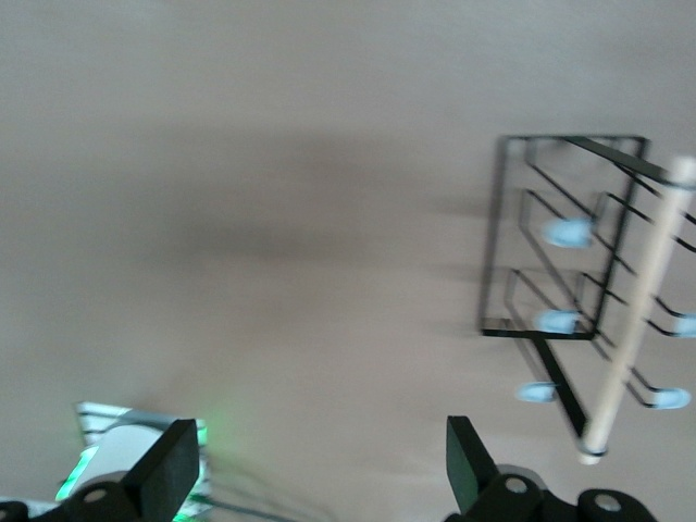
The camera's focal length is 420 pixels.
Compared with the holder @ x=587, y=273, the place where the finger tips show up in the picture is lower.
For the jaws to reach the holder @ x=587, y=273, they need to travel 0.267 m to the right, 0.028 m up and 0.296 m forward.
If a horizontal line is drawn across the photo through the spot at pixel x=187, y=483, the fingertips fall above it.
